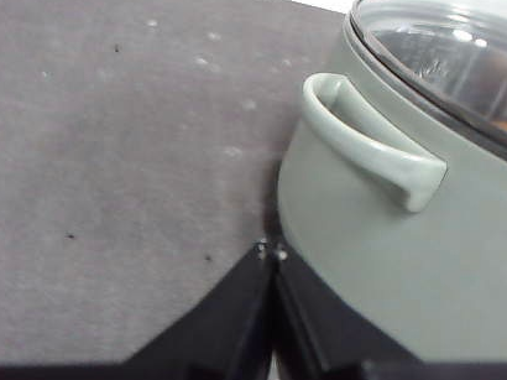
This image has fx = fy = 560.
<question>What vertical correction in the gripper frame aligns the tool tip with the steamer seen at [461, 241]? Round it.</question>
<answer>Shift 4 centimeters down.</answer>
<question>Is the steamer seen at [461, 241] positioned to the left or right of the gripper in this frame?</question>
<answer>Confirmed: right.</answer>
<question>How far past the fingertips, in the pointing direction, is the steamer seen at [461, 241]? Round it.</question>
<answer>Estimated 8 centimeters.</answer>
